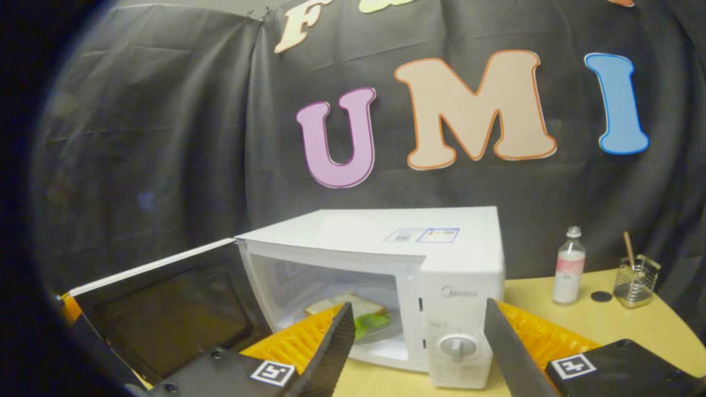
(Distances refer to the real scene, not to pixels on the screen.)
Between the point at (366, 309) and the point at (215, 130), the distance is 897 millimetres.
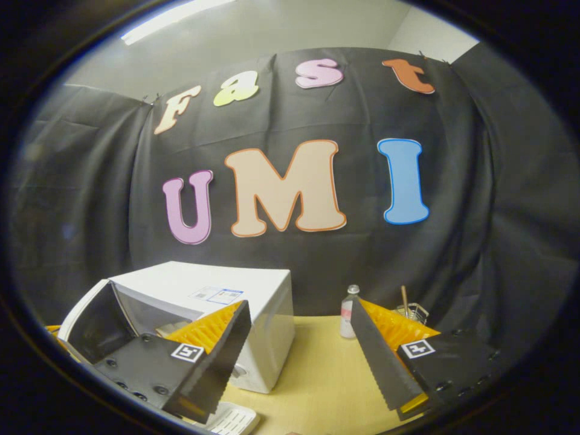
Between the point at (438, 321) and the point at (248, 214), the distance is 881 millimetres.
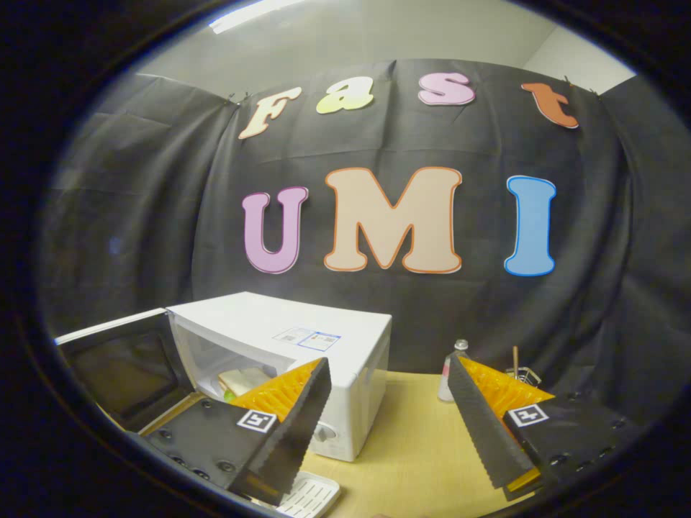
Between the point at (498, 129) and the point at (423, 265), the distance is 530 millimetres.
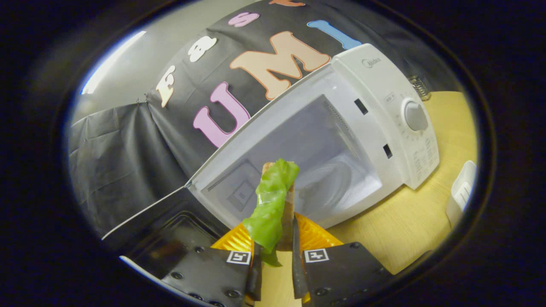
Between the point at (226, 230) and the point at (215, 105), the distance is 585 millimetres.
